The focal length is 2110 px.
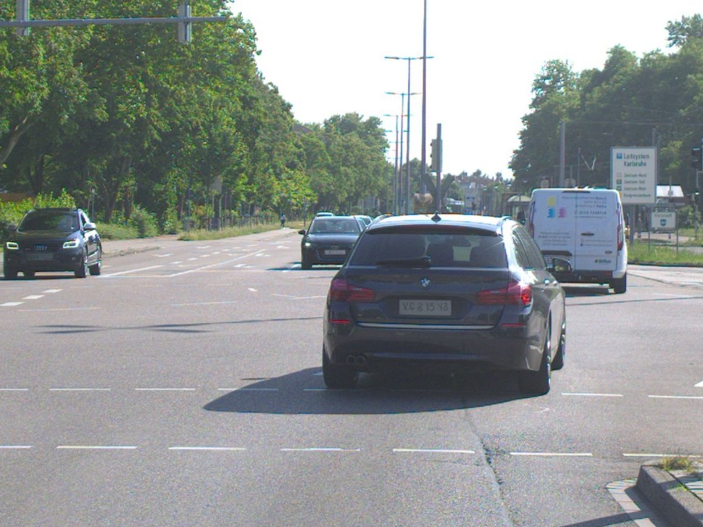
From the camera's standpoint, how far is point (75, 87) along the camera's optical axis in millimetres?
73329

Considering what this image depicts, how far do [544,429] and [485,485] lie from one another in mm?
3185

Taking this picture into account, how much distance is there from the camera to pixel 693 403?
55.5 feet

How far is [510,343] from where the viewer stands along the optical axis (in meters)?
16.2

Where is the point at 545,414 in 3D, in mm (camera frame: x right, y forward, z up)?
(1429, 15609, -1109)

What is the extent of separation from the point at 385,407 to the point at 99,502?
5278mm

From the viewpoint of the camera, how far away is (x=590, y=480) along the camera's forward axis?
38.9ft

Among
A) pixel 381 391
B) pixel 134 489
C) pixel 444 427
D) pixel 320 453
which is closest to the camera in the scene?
pixel 134 489

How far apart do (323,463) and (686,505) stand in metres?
2.80

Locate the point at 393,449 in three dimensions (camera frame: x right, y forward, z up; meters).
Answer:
(0.26, 13.20, -1.15)

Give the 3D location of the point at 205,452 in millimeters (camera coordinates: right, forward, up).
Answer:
(-892, 12935, -1148)

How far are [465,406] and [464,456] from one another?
10.7 feet

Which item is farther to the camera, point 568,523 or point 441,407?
point 441,407

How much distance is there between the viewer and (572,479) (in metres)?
11.9

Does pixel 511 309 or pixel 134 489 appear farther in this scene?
pixel 511 309

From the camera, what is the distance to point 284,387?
687 inches

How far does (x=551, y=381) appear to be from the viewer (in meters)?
16.9

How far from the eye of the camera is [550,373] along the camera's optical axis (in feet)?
54.2

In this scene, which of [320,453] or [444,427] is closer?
[320,453]

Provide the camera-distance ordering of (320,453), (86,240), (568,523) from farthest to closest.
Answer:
(86,240)
(320,453)
(568,523)

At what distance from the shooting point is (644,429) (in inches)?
582

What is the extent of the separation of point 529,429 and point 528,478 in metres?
2.77

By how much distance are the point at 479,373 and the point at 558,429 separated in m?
2.47
